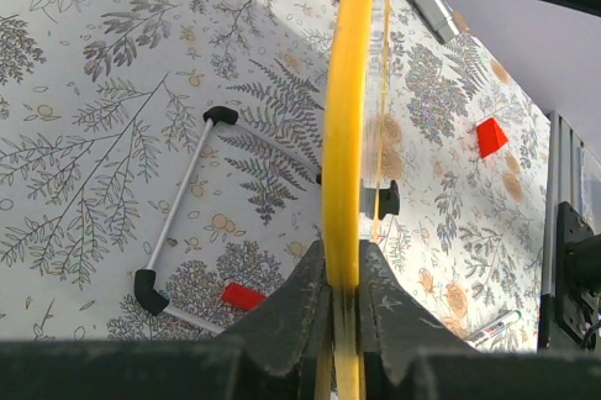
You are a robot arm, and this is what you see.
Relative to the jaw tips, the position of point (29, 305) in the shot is lower.
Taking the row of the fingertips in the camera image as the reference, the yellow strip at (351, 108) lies above it.
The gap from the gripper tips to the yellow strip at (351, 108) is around 65 millimeters.
